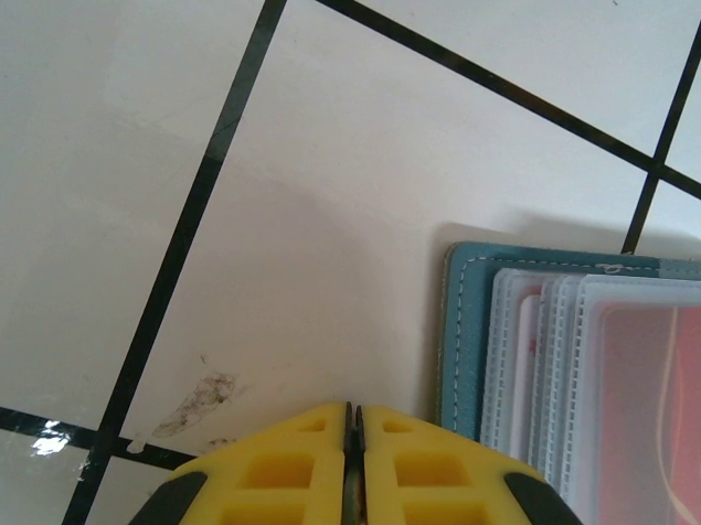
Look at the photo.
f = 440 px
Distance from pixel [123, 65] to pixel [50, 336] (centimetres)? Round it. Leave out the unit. 5
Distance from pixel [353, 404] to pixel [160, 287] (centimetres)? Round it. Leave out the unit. 5
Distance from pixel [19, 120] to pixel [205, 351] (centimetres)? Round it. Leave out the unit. 5
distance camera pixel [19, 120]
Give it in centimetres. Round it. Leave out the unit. 8
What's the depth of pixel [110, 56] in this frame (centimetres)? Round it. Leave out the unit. 8
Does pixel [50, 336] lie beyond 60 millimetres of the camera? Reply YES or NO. YES.
